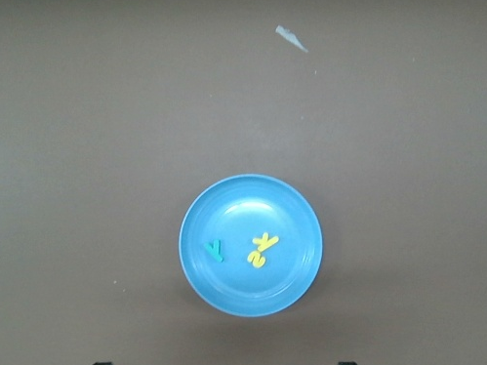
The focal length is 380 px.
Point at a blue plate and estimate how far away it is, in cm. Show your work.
Position in the image: (251, 232)
Edge pixels: (179, 245), (321, 245)
Size in the image = 321 - 179 = 142 px
Actual size ≈ 19.7 cm
Distance = focal length · actual size / size in the image = 380 · 19.7 / 142 = 52.7 cm
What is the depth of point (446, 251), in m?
0.538
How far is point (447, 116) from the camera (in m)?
0.524
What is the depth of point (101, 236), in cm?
55.3
